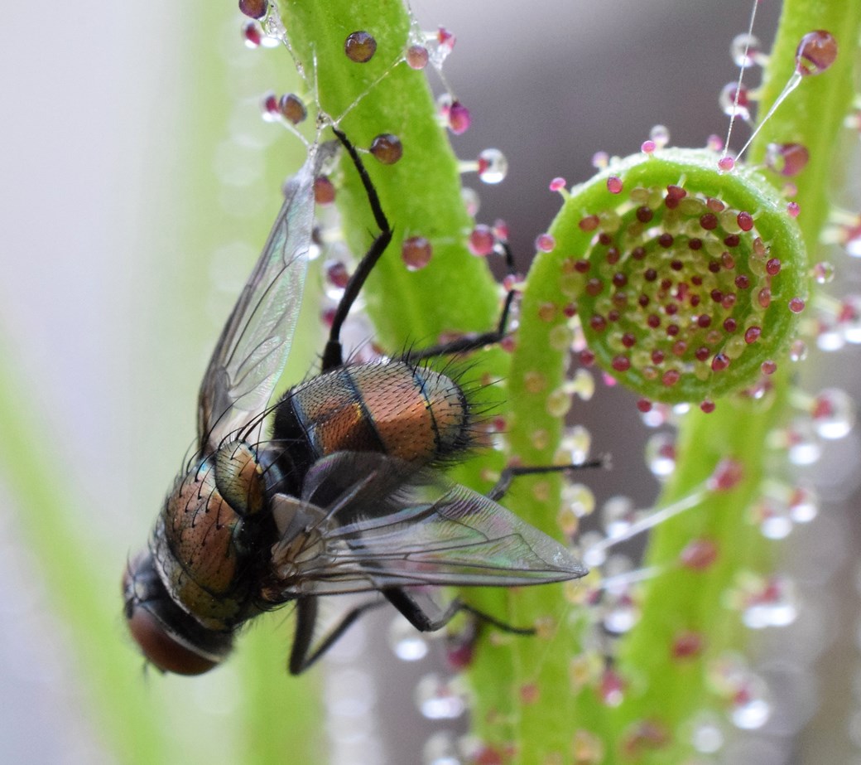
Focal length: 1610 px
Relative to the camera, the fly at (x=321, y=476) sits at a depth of 3 cm.
